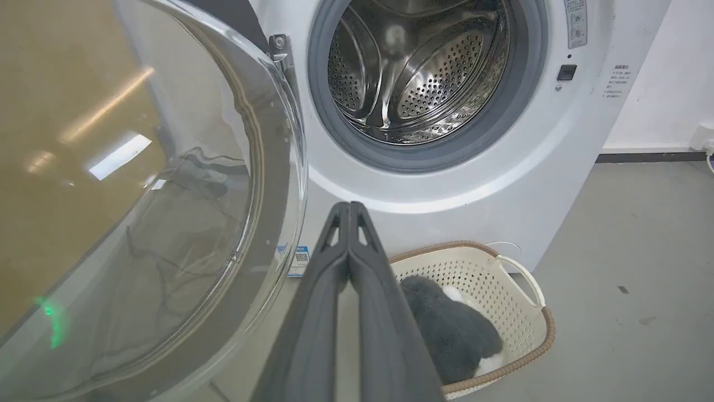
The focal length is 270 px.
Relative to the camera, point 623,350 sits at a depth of 0.515m.
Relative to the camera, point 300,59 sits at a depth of 0.387m.
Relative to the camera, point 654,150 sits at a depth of 0.990m.
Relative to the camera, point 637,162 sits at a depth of 1.022m.
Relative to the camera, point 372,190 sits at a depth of 0.521m.
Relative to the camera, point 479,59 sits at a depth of 0.645m.
